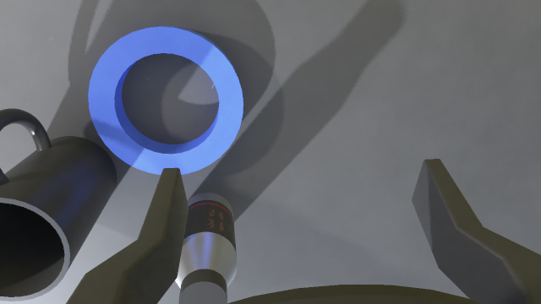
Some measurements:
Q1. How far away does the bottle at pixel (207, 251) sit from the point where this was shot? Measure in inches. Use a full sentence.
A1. Looking through the camera, the bottle at pixel (207, 251) is about 10.6 inches away.

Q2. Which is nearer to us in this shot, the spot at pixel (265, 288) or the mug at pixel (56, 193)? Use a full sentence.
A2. Between the spot at pixel (265, 288) and the mug at pixel (56, 193), the one closer to the camera is the mug at pixel (56, 193).

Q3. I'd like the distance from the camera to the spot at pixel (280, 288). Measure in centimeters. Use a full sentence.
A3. The depth of the spot at pixel (280, 288) is 39.2 centimeters.

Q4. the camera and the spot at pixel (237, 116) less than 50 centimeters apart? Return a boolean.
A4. true

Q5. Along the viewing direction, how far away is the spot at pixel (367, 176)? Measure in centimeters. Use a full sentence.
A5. Along the camera's viewing axis, the spot at pixel (367, 176) is 36.4 centimeters out.

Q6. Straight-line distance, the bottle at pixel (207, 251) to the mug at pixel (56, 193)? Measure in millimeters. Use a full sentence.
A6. The vector from the bottle at pixel (207, 251) to the mug at pixel (56, 193) has a length of 100 millimeters.

